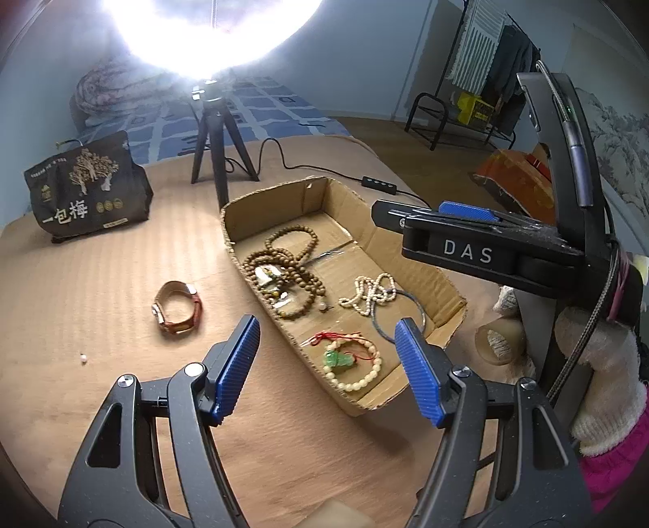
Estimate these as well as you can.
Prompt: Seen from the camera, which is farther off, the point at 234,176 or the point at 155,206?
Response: the point at 234,176

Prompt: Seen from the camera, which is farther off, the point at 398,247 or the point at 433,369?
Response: the point at 398,247

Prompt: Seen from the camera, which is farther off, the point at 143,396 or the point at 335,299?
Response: the point at 335,299

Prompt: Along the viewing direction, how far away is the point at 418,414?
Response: 213 mm

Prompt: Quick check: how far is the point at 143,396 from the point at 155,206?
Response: 376 mm

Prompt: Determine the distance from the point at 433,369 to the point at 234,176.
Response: 442 mm

